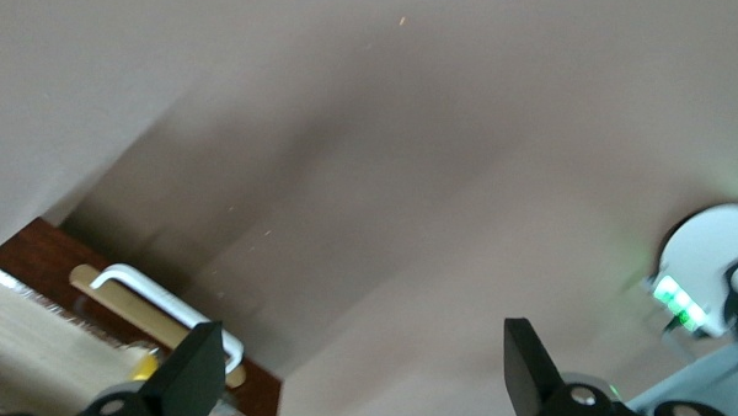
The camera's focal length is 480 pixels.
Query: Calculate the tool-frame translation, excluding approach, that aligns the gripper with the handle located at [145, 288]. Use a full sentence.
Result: In the end effector's frame, pointing the fingers straight at the handle located at [145, 288] calls for a shift of 23.1 cm left and 10.4 cm down.
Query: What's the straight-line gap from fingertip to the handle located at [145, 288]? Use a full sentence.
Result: Distance from the claw tips to the handle located at [145, 288] is estimated at 38.5 cm.
